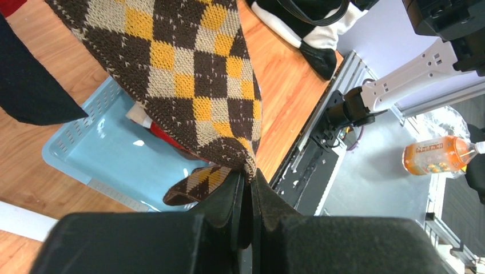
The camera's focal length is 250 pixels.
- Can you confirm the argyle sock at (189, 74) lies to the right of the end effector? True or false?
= false
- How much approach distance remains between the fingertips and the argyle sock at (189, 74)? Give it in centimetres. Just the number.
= 0.8
